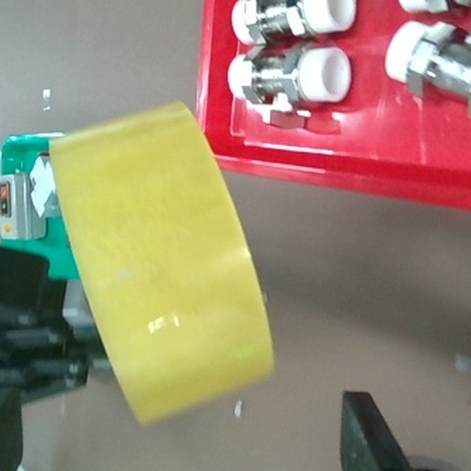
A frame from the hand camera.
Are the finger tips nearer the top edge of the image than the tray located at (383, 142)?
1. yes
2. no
2

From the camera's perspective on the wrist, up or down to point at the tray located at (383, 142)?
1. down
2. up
2

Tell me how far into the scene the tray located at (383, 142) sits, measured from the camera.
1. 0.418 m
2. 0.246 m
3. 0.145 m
1

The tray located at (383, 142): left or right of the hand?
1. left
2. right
2

